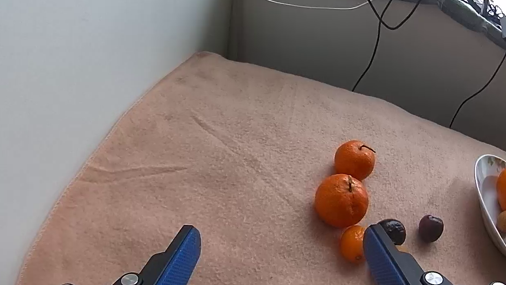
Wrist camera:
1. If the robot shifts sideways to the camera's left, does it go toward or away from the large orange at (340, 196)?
away from
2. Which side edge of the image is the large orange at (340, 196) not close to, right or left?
left
